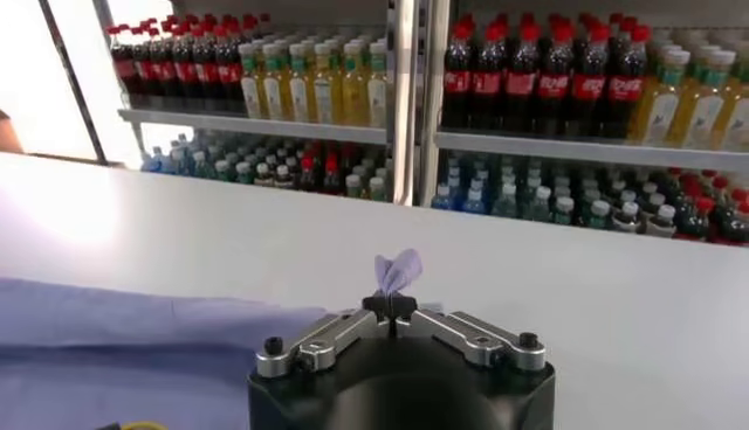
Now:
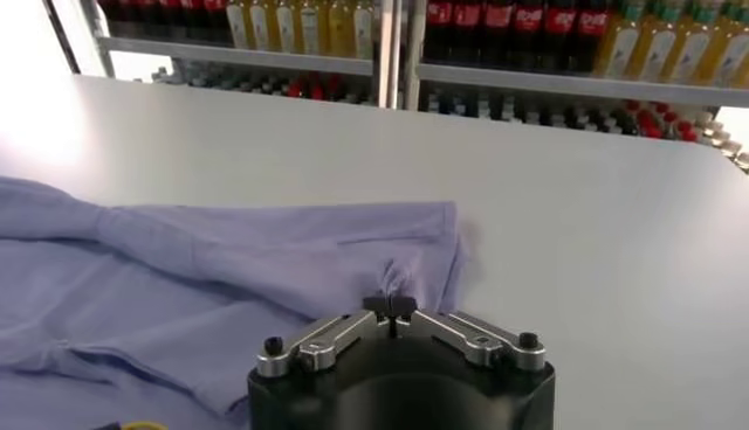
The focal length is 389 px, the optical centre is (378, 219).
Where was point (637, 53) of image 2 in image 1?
[678, 118]
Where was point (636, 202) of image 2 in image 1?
[724, 360]
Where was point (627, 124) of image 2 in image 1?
[670, 190]
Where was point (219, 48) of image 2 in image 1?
[236, 118]
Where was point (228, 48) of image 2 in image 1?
[245, 118]
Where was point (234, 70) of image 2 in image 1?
[250, 136]
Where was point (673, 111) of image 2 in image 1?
[723, 175]
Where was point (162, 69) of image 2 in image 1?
[181, 136]
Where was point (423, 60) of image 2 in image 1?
[441, 128]
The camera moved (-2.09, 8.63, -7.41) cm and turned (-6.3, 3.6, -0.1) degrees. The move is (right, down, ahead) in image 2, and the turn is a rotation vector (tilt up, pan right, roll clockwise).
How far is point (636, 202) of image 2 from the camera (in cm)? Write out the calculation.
In image 1: (724, 360)
Lens distortion: small
With the camera's turn undone = (724, 360) rotated by (6.3, -3.6, 0.1) degrees = (672, 308)
Shift in y = 308 - 202 = 106 px
Pixels from centre = 308 - 219 = 89 px
Depth = (focal length × move down - pixels from centre × move ahead) / shift = (389 × 8.63 - 89 × (-7.41)) / 106 = (3357.07 - (-659.49)) / 106 = 4016.56 / 106 = 37.9 cm
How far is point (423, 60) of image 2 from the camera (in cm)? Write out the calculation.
In image 1: (441, 128)
Lens distortion: small
With the camera's turn undone = (441, 128) rotated by (6.3, -3.6, 0.1) degrees = (418, 83)
Shift in y = 83 - 60 = 23 px
Pixels from centre = 83 - 219 = -136 px
Depth = (focal length × move down - pixels from centre × move ahead) / shift = (389 × 8.63 - (-136) × (-7.41)) / 23 = (3357.07 - 1007.76) / 23 = 2349.31 / 23 = 102.1 cm
